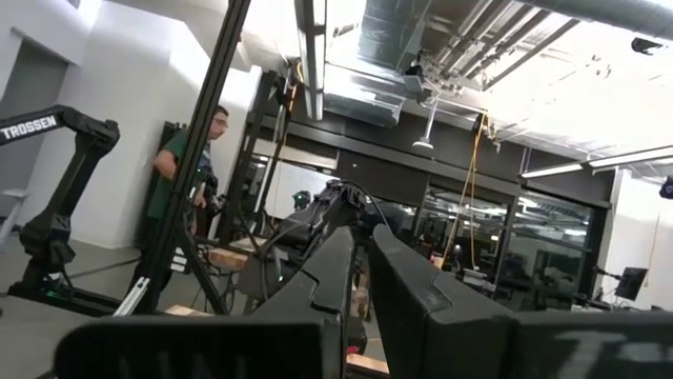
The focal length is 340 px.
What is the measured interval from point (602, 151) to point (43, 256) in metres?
5.40

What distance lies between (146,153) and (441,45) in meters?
3.25

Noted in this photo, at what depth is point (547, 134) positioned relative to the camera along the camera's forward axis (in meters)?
4.37

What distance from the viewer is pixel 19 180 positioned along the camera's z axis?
3140 millimetres

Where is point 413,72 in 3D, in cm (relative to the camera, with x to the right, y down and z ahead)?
(77.4, -111.5, 333.3)

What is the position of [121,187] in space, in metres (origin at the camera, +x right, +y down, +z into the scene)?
(-2.273, 0.016, 3.626)

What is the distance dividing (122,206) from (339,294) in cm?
419.9

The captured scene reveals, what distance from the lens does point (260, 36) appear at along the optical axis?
12.489ft

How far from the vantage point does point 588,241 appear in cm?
478.2

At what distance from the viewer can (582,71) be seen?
3.16 m

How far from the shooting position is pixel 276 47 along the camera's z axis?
3965 mm

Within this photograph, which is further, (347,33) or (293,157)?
(293,157)

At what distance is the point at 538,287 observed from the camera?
470.1 centimetres

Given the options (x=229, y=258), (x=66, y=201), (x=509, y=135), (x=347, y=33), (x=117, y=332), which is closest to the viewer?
(x=117, y=332)

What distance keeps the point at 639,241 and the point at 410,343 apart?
5.61 metres

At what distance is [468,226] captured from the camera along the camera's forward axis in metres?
4.74

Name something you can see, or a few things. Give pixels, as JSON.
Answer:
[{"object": "person", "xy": [166, 164]}]

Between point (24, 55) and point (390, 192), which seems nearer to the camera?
point (24, 55)
